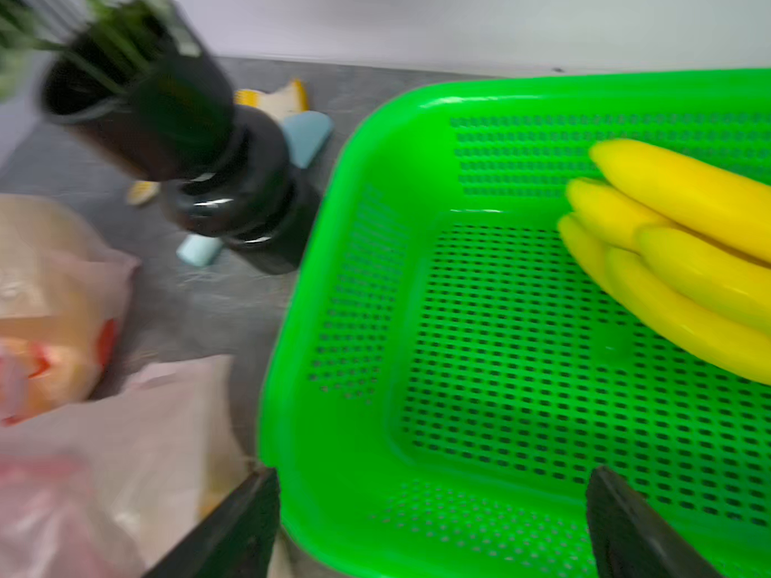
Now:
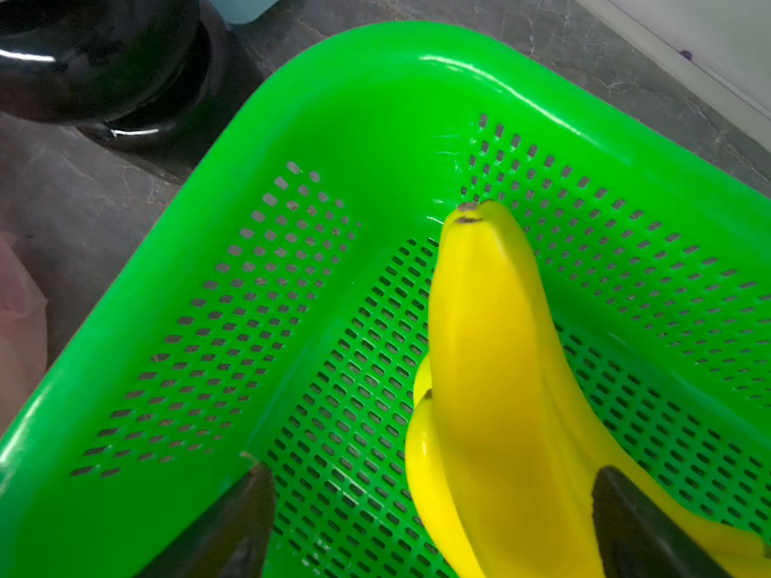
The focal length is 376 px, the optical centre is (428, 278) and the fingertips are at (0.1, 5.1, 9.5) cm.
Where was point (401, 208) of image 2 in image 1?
[429, 213]
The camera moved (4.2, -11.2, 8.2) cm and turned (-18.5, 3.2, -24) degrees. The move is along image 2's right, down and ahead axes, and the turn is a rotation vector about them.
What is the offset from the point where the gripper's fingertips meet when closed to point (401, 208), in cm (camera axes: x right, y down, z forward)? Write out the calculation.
Match in image 1: (429, 213)
Lens distortion: small
Without the rotation = (429, 213) rotated by (18.5, -3.2, 24) degrees = (464, 82)
Parallax in y = 82 - 208 = -126 px
Pixels from centre = 82 - 278 = -196 px
Depth = (focal length * move down - pixels from centre * move ahead) / parallax = (376 * (-11.2) - (-196) * 8.2) / (-126) = (-4211.2 - (-1607.2)) / (-126) = -2604 / (-126) = 20.7 cm
Right of the camera ~ -1.5 cm
Down from the camera ~ -3.6 cm
From the fingertips = (right, down, depth) - fingertips = (-1.5, -3.6, 20.7) - (0.1, 5.1, 9.5) = (-1.6, -8.7, 11.2) cm
Between the fingers? no
